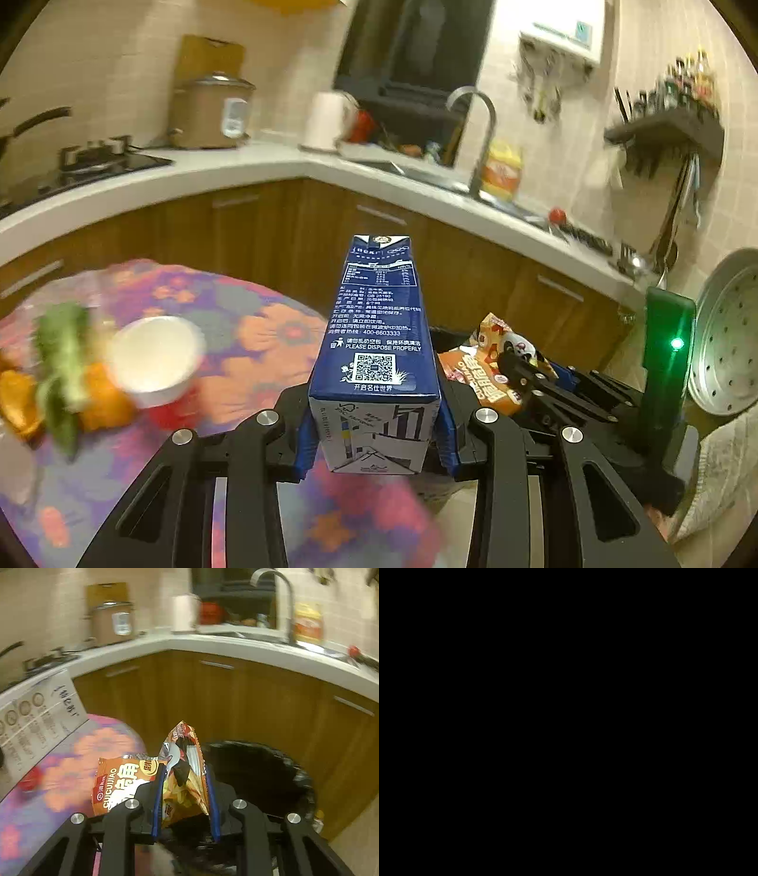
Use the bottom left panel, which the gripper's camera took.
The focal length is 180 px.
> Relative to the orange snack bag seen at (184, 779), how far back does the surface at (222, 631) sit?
That's about 96.4 cm.
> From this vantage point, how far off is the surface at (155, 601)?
The camera is 110.1 cm from the surface at (155, 601).
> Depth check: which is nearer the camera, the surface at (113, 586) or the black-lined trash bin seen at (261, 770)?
It's the black-lined trash bin seen at (261, 770).
